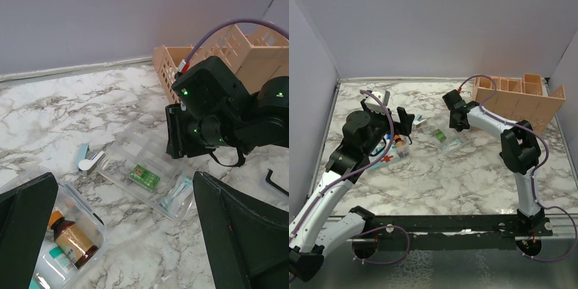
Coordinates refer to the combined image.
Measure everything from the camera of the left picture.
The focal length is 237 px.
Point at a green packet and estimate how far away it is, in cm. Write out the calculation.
Pixel: (144, 177)
Edge pixels: (132, 170), (155, 185)
Size in pixels = √((155 − 132)² + (185 − 170)²) = 27 px
Real size ≈ 5.6 cm
Depth = focal length × real size / size in pixels = 237 × 5.6 / 27 = 49.2 cm
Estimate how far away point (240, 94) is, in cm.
30.5
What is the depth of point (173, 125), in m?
0.428
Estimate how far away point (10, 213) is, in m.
0.094
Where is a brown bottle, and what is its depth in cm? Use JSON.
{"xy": [70, 238], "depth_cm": 37.5}
